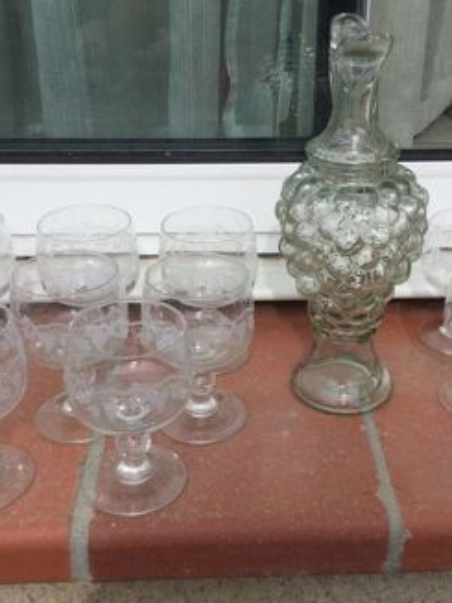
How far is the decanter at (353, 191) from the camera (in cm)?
62.7
